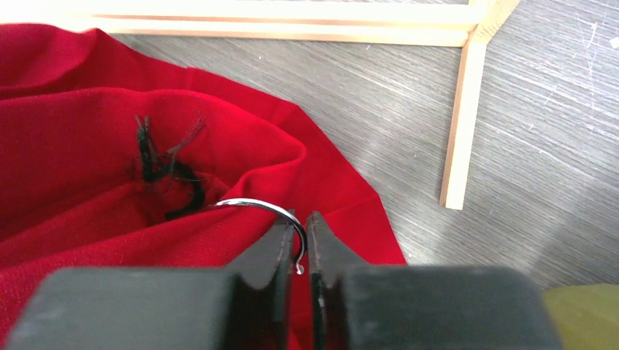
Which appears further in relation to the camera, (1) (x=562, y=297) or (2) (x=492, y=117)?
(2) (x=492, y=117)

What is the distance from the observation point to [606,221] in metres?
0.23

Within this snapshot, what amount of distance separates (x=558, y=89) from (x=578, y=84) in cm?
1.4

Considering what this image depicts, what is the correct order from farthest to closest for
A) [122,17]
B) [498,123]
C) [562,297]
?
[122,17] → [498,123] → [562,297]

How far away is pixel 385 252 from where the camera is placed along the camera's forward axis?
0.847 feet

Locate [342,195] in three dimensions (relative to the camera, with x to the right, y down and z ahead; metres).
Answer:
(0.031, 0.014, 0.269)

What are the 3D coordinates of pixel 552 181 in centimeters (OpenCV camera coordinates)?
(19.0, 0.2, 24.0)

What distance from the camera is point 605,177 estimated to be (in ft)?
0.76

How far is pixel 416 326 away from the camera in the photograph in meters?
0.03

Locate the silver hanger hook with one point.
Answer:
(256,203)

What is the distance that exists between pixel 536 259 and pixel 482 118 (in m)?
0.12

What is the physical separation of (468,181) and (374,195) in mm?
76

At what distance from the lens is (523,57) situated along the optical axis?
0.814 ft

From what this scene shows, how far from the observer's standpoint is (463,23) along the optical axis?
0.738ft

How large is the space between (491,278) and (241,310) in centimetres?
2.8

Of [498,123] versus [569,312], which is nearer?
[569,312]

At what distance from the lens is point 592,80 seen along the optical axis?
23.7 centimetres

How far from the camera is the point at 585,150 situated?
23.6 centimetres
